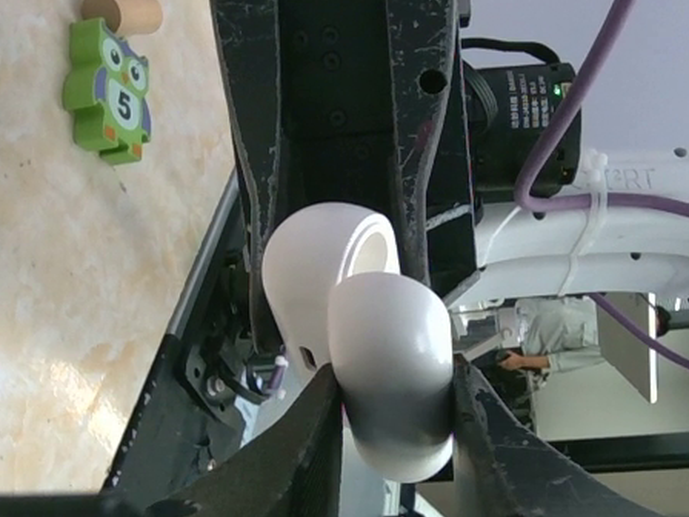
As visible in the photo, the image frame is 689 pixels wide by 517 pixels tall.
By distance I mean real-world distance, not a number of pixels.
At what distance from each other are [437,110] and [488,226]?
0.588 ft

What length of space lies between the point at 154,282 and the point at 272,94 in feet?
0.875

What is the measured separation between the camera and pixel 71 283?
0.359 m

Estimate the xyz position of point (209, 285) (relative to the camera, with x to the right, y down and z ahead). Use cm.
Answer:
(-9.5, 2.0, 48.7)

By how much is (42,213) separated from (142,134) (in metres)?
0.085

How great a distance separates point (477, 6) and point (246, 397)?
1.409 ft

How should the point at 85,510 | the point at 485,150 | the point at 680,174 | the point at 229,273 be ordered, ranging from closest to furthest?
the point at 85,510 → the point at 485,150 → the point at 680,174 → the point at 229,273

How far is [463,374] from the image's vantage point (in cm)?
13.6

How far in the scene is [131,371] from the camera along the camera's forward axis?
398 millimetres

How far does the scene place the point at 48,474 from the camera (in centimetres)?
32.3

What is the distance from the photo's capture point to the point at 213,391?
46.3 centimetres

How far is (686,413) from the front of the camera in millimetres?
4192

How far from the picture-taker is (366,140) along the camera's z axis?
21.2 centimetres

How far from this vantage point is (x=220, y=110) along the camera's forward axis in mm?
558

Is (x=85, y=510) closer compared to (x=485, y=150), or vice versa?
(x=85, y=510)

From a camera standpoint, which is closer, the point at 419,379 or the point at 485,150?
the point at 419,379

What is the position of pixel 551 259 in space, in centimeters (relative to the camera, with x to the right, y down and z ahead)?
(12.9, 0.0, 40.5)
